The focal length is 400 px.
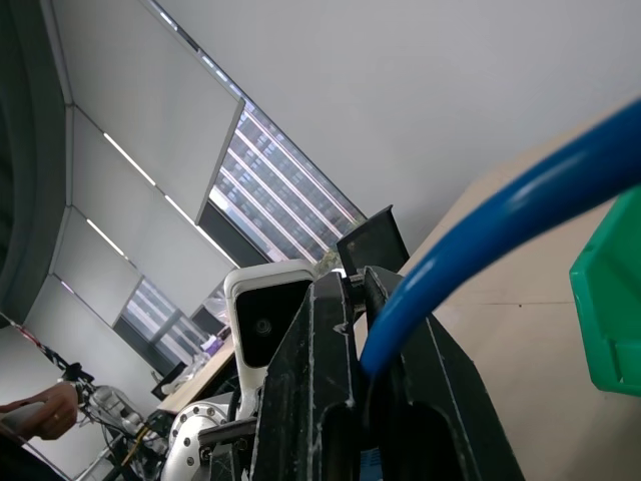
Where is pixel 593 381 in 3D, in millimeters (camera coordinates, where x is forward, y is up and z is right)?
(199, -71, 141)

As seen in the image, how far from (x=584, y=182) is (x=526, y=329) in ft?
1.090

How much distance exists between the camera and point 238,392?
0.918ft

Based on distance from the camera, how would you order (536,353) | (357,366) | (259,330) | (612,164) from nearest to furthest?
1. (612,164)
2. (357,366)
3. (259,330)
4. (536,353)

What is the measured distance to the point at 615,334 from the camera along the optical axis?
195mm

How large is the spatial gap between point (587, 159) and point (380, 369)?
0.134 feet

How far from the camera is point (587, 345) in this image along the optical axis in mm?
199

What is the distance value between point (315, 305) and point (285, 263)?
124mm

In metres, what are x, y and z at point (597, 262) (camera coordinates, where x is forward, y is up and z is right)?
(0.205, -0.011, 0.148)

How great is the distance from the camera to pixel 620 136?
0.040 meters

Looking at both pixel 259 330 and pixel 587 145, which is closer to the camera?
pixel 587 145

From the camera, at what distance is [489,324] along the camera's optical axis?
14.87 inches

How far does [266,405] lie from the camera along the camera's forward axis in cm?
6.0

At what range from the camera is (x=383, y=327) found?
2.36 inches

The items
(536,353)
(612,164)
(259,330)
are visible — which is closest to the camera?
(612,164)

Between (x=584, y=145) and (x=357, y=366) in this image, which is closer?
(x=584, y=145)

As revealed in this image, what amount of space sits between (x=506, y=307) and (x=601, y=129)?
14.81 inches

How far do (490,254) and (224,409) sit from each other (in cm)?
26.5

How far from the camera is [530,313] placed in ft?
1.119

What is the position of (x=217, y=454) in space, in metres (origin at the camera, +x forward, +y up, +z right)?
(0.168, -0.092, -0.042)

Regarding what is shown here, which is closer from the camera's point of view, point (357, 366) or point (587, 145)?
point (587, 145)

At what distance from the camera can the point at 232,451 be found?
0.166 meters
